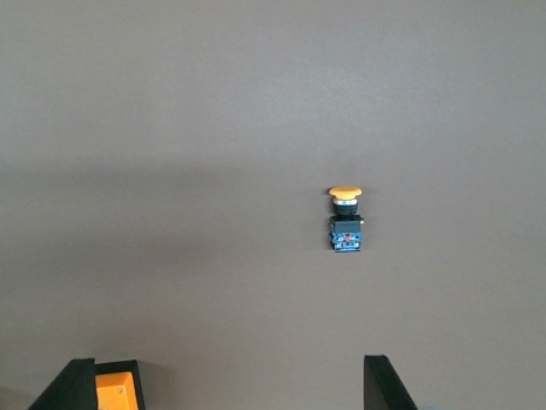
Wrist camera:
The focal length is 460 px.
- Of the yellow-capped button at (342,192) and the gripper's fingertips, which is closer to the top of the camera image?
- The yellow-capped button at (342,192).
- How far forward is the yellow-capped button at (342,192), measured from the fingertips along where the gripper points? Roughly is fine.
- 15 in.
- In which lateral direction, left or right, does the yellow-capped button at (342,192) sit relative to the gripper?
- Right.
